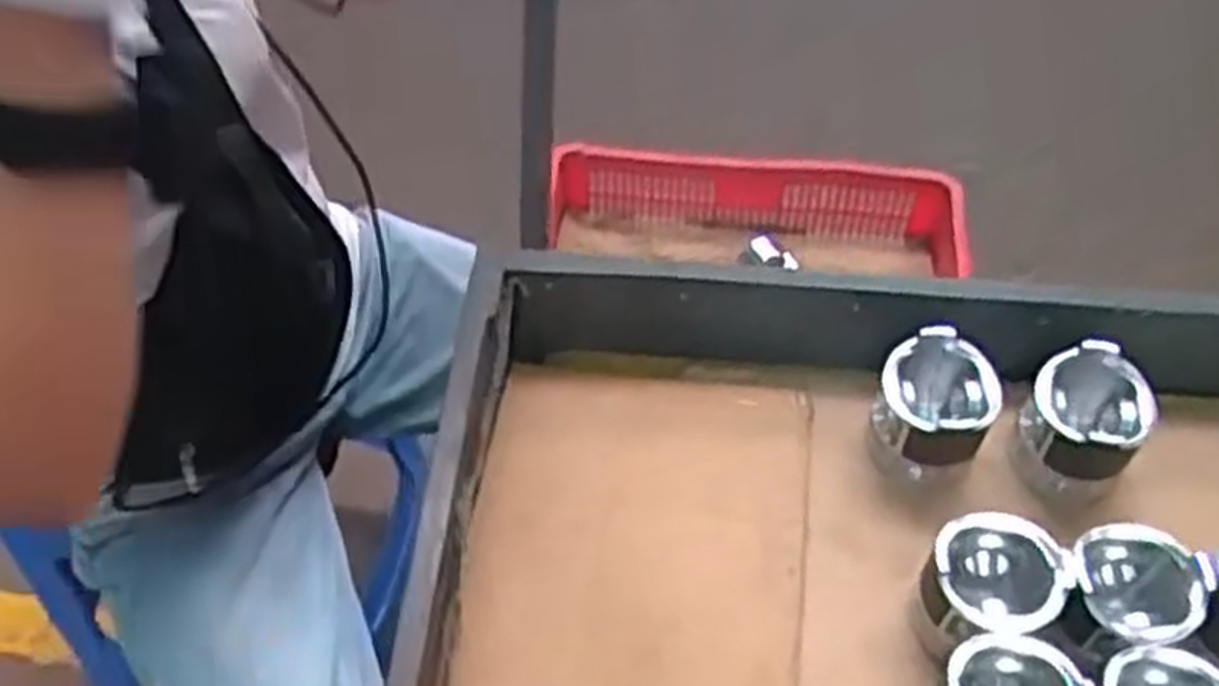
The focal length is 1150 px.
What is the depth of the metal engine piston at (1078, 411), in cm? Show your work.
Opposite edges: (1087, 338), (1086, 501)
Physical size ~ 11.8 cm
Apparent size = sqrt((1087 - 1086)**2 + (501 - 338)**2) = 163 px
Distance from the camera = focal length * physical size / apparent size = 1150 * 11.8 / 163 = 83.3 cm
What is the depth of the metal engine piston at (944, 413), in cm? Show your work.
Opposite edges: (940, 324), (940, 481)
Physical size ~ 11.5 cm
Apparent size = 481 - 324 = 157 px
Distance from the camera = focal length * physical size / apparent size = 1150 * 11.5 / 157 = 84.2 cm
